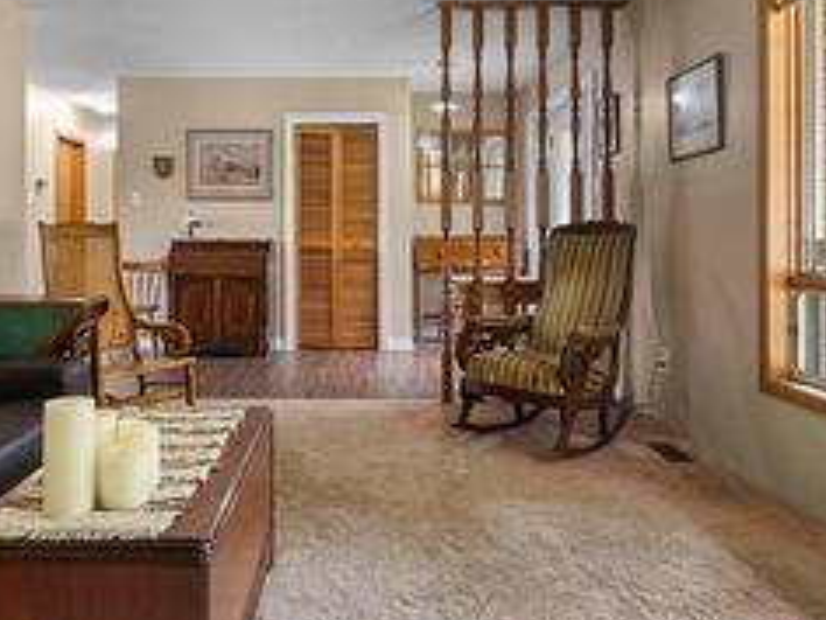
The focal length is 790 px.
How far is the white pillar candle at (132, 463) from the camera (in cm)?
149.5
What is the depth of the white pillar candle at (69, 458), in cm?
146.6
